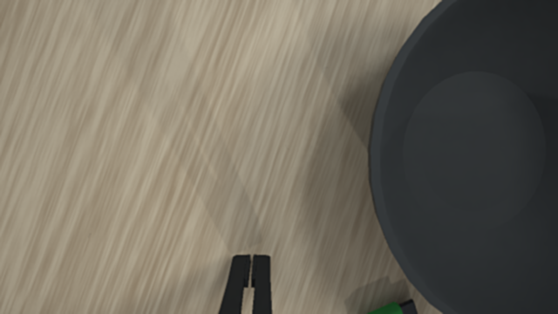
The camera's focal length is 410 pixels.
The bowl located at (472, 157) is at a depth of 0.17 m.
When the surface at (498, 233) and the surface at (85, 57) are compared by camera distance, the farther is the surface at (498, 233).
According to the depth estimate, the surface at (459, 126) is 0.17 m from the camera.
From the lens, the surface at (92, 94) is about 0.15 m away.
